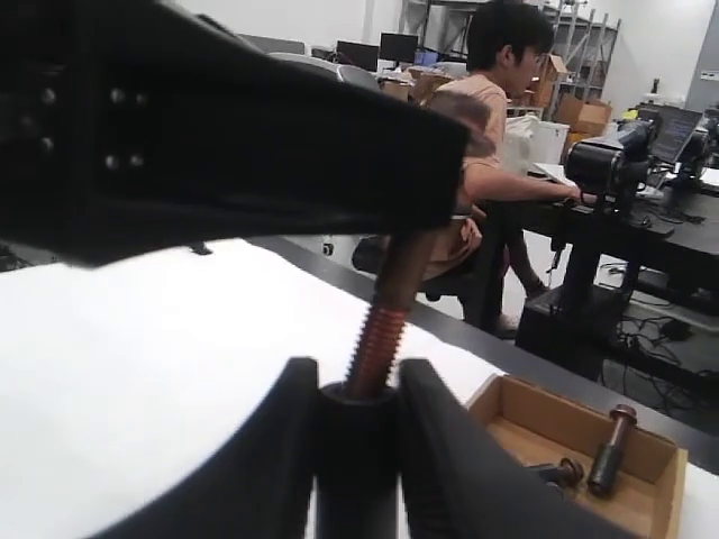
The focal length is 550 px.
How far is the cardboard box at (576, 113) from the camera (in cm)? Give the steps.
True size ≈ 45.7 cm
Edges: (559, 110), (608, 120)
Size in pixels = sqrt((608 - 559)^2 + (120 - 110)^2) = 50 px
Depth = focal length * true size / size in pixels = 550 * 45.7 / 50 = 502.7 cm
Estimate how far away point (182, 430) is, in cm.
44.6
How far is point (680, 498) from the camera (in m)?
0.379
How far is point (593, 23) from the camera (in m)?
5.042
